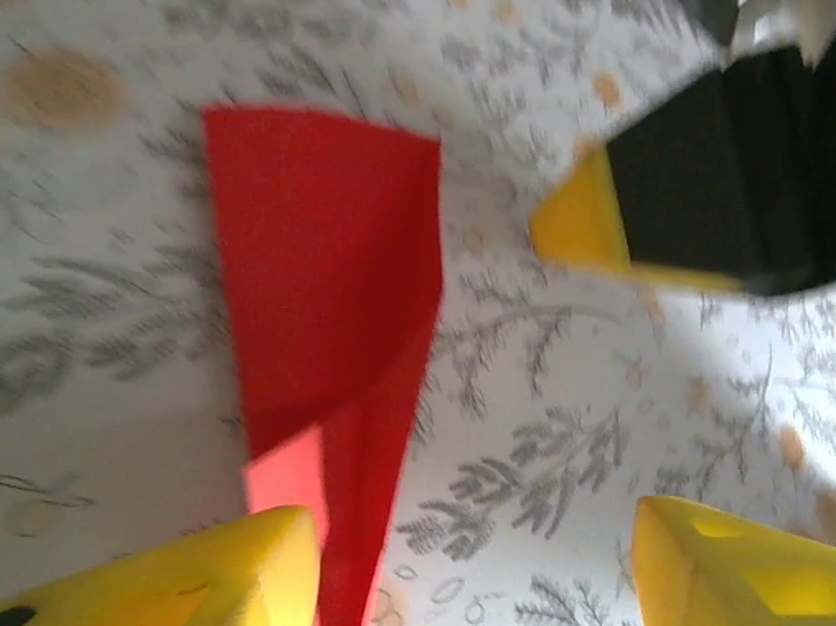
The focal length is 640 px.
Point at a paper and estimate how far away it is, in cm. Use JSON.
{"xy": [327, 315], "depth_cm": 19.7}
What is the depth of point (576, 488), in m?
0.230
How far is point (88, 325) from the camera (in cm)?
16.3
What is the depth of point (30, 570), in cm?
14.0
